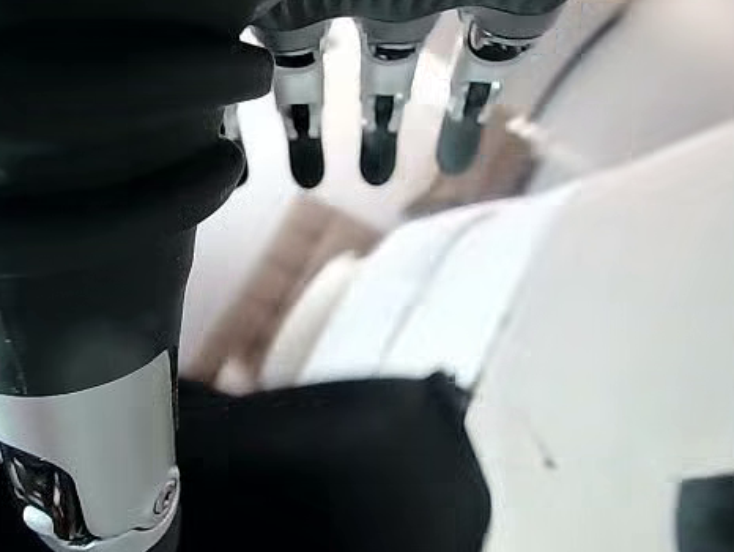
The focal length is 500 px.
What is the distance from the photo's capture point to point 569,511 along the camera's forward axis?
419mm

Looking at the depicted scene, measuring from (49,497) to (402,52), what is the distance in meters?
0.140

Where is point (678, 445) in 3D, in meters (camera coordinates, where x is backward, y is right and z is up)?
(-0.386, 0.224, -0.124)

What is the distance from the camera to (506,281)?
0.746 meters

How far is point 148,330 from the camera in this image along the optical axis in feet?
0.219

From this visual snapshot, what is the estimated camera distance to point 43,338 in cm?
5.7

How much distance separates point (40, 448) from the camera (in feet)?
0.215

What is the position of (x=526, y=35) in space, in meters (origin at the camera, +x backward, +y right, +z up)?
(-0.137, 0.040, 0.061)

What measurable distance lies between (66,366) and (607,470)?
44.9 cm

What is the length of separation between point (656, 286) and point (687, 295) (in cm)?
3.9

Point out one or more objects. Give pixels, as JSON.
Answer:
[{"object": "black garment", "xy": [329, 519]}]

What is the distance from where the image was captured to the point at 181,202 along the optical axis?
63 mm

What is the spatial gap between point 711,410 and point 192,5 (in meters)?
0.440

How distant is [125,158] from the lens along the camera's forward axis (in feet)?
0.174

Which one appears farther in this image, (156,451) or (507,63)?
(507,63)

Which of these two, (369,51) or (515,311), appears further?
(515,311)

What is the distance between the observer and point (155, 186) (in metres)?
0.058

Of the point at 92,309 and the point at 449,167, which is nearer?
the point at 92,309
